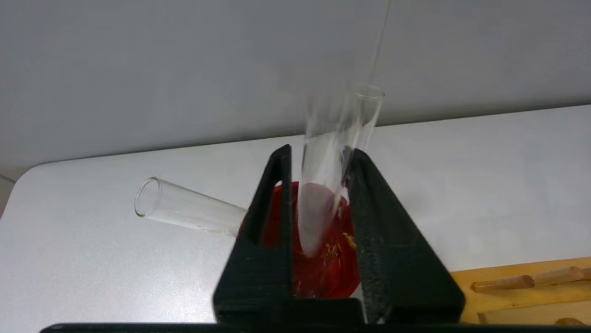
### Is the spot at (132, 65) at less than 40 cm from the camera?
yes

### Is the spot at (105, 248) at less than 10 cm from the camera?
no

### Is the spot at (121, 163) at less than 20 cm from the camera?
no

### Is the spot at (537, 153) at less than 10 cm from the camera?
no

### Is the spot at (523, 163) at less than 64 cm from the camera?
yes

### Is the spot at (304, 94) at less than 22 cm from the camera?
no

